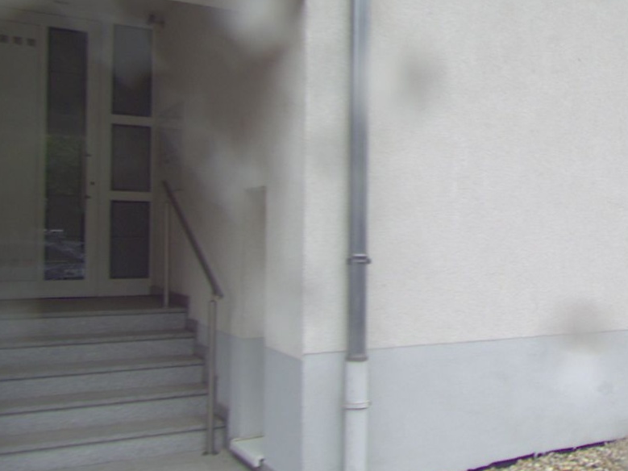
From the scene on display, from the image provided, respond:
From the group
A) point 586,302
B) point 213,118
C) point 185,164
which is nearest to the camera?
point 586,302

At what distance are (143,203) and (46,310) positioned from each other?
169cm

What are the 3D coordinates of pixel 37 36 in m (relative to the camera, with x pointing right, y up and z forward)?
(-2.25, 1.61, 7.37)

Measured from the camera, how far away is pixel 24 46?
289 inches

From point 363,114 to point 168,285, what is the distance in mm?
3488

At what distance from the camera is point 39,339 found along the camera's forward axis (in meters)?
6.01

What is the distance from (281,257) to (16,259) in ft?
11.5

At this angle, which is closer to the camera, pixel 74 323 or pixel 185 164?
pixel 74 323

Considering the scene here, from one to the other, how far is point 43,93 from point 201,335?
267 cm

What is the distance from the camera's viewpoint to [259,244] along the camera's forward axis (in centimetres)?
505

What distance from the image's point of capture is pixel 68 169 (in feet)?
24.5

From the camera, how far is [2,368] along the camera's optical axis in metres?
5.64

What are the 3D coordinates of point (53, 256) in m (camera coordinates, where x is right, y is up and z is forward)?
(-2.14, -0.17, 7.44)

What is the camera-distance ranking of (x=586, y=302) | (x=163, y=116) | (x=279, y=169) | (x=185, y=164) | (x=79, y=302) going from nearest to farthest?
(x=279, y=169)
(x=586, y=302)
(x=185, y=164)
(x=79, y=302)
(x=163, y=116)

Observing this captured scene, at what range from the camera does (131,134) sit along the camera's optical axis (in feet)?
25.3

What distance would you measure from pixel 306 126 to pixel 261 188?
0.84m

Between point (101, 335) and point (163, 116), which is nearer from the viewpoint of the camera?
point (101, 335)

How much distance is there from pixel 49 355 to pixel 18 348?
0.20 m

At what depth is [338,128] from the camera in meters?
4.32

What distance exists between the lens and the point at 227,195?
5.58m

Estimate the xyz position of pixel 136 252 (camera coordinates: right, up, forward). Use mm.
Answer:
(-1529, -146, 7693)

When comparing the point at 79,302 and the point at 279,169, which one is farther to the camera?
the point at 79,302

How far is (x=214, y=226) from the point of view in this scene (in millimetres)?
5859
